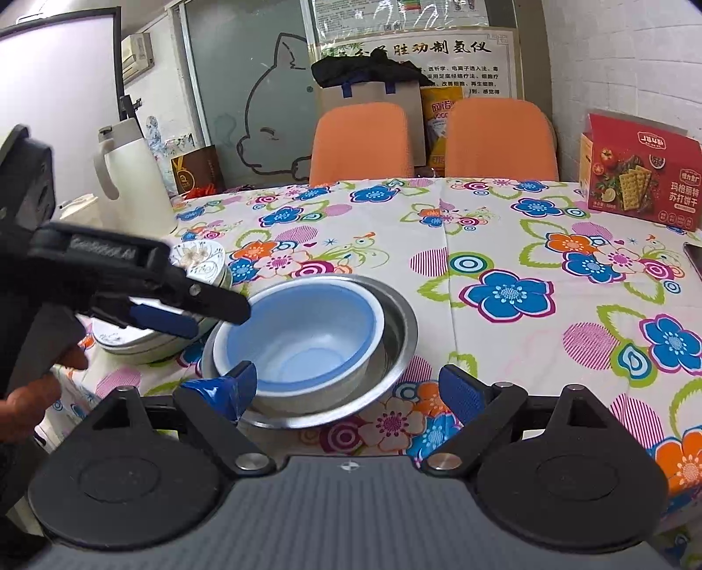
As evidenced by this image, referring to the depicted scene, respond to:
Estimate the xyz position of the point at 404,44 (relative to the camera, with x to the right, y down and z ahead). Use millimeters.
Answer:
(234, -1061, 1137)

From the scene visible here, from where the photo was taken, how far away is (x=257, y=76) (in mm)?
1421

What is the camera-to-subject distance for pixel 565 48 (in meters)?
0.755

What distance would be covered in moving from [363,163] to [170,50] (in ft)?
5.298

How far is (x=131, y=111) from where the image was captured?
0.650 metres

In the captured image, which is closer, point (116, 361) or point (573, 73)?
point (116, 361)

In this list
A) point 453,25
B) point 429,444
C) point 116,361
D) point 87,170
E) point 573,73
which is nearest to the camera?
point 429,444

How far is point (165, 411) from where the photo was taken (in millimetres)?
76

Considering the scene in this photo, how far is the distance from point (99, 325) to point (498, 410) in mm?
361

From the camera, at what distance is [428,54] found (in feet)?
3.730

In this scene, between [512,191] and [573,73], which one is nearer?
[512,191]

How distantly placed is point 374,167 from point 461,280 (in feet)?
2.586

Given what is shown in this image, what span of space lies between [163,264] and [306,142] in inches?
64.96

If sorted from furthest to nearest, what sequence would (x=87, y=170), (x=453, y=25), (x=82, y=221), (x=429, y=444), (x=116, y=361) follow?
(x=453, y=25)
(x=87, y=170)
(x=82, y=221)
(x=116, y=361)
(x=429, y=444)

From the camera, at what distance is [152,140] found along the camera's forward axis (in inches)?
70.72

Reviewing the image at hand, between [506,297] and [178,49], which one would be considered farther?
[178,49]

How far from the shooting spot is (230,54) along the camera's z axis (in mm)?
1365

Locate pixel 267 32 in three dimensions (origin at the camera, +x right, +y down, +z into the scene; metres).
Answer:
(-0.426, -1.294, 1.253)

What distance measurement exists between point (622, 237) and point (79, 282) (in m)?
0.547

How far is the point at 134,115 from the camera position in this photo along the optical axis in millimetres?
657

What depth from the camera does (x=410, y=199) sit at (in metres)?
0.519

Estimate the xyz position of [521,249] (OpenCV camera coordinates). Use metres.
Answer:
(0.196, -0.043, 0.342)

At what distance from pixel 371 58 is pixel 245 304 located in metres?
1.379
